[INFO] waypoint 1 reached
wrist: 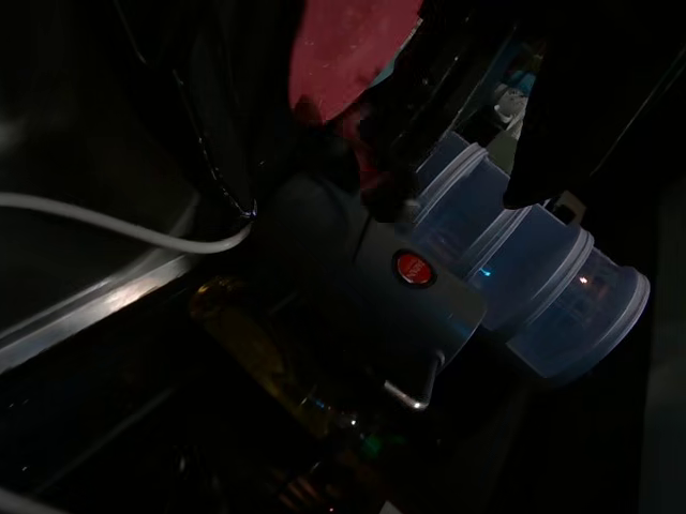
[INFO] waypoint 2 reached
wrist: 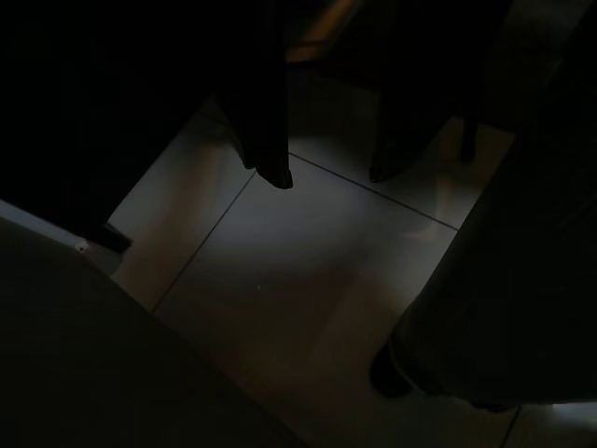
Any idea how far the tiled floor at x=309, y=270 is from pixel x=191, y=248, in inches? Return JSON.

{"result_in": 8.9}

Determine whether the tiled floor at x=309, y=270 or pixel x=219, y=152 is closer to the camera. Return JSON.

{"result": "tiled floor at x=309, y=270"}

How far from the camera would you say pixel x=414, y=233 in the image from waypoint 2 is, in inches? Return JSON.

{"result_in": 22.8}

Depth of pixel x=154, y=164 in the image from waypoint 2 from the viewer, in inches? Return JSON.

{"result_in": 30.6}

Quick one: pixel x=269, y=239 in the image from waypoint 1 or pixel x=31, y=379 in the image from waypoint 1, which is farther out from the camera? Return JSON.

{"result": "pixel x=269, y=239 in the image from waypoint 1"}

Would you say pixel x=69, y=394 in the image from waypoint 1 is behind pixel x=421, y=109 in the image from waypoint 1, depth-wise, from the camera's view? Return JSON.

{"result": true}

